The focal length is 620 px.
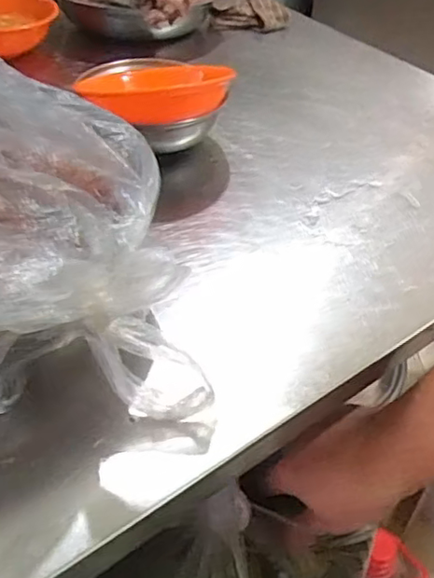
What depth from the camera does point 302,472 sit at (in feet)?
1.575

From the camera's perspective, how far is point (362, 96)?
29.74 inches

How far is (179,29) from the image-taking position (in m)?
0.843

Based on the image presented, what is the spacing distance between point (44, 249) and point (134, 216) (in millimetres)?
69

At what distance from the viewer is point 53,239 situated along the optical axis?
310 millimetres

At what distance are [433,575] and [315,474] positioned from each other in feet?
2.731

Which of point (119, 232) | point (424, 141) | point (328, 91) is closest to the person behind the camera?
point (119, 232)

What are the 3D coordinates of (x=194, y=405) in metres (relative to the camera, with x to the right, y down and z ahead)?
(-0.013, 0.069, 0.379)

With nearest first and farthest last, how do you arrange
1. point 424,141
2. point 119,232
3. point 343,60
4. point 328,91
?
1. point 119,232
2. point 424,141
3. point 328,91
4. point 343,60

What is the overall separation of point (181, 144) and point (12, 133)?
0.215m

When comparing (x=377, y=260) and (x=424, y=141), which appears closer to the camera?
(x=377, y=260)

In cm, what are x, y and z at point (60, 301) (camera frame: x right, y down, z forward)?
(-7.8, 0.6, 32.0)

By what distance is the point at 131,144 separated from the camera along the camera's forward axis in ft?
1.485

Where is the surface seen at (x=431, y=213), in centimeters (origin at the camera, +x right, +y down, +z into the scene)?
(20.0, -7.0, 55.7)

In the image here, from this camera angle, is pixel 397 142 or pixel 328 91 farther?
pixel 328 91

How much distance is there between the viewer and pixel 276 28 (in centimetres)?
90.6

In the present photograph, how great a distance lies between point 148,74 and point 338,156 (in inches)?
8.58

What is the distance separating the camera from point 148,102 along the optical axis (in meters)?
0.516

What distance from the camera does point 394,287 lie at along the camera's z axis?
47.8 cm

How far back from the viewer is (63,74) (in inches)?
29.79

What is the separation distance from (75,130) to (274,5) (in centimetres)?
65.5

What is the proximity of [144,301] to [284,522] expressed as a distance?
0.968 ft

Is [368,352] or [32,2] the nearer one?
[368,352]
